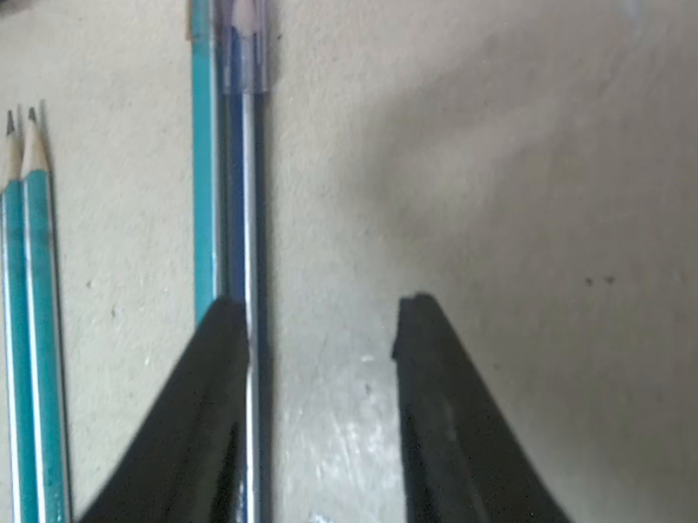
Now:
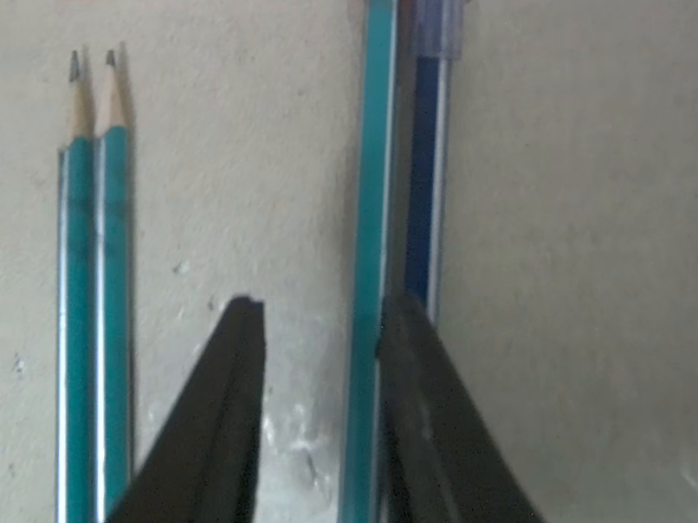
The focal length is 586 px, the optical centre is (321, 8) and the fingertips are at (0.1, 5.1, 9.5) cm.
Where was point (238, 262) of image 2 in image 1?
[130, 275]
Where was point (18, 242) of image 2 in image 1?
out of view
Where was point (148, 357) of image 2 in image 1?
[74, 356]
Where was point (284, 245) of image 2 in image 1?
[160, 260]
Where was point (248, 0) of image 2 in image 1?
[125, 55]
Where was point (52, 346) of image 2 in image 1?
[5, 350]
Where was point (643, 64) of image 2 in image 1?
[415, 79]
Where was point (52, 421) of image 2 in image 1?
[8, 410]
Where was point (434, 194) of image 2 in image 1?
[245, 210]
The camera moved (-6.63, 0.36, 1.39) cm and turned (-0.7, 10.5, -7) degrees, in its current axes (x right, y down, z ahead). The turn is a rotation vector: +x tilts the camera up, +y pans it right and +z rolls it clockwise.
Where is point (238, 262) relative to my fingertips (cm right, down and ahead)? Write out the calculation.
Match in image 1: (130, 275)
Lens distortion: small
Without the rotation = (130, 275) rotated by (0.7, -10.5, 7) degrees = (-31, 255)
Shift in x = -31 - 238 = -269 px
Pixels from centre = -31 - 321 = -352 px
Depth = (focal length * move right - pixels from centre * move ahead) / shift = (586 * (-6.63) - (-352) * 1.39) / (-269) = (-3885.18 - (-489.28)) / (-269) = -3395.9 / (-269) = 12.6 cm
Right of the camera ≈ -1.8 cm
Down from the camera ≈ 5.1 cm
From the fingertips = (right, down, depth) - fingertips = (-1.8, 5.1, 12.6) - (0.1, 5.1, 9.5) = (-1.9, 0.0, 3.1) cm
Between the fingers? no
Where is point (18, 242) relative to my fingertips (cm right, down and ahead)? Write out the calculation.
Match in image 1: out of view, so can't triangulate
Estimated depth ≈ 14.0 cm
Right of the camera ≈ -7.3 cm
Down from the camera ≈ 5.2 cm
From the fingertips = (right, down, depth) - fingertips = (-7.3, 5.2, 14.0) - (0.1, 5.1, 9.5) = (-7.4, 0.1, 4.5) cm
Between the fingers? no
